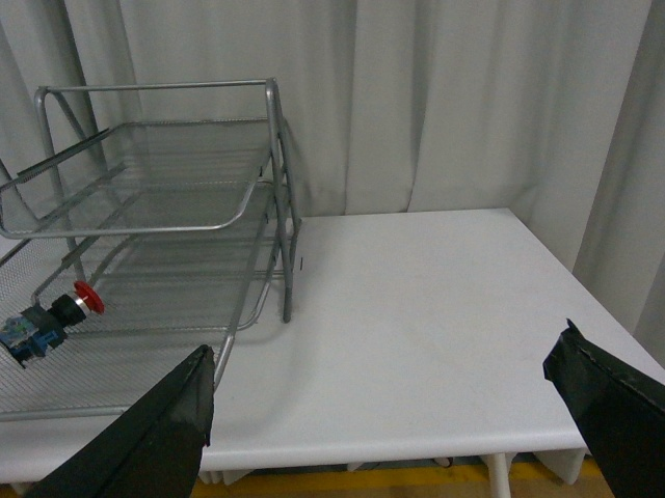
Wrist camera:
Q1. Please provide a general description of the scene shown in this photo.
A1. A silver wire-mesh rack with tiers stands on the left side of a white table, and a device with a red button-like top rests on its lower mesh. The rest of the tabletop is largely clear, and pale curtains hang behind it. Two dark gripper fingers are visible at the lower edges of the view.

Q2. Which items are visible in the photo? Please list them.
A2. Wire-mesh rack, red-topped button device, white table, pale curtains, dark gripper fingers.

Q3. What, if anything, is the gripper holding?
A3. Nothing.

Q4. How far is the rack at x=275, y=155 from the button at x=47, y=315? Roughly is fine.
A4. about 27cm

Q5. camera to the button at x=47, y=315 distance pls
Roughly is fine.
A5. about 36cm

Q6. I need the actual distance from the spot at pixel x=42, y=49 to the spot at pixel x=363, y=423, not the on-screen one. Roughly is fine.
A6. about 65cm

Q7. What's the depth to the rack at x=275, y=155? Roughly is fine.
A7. about 47cm

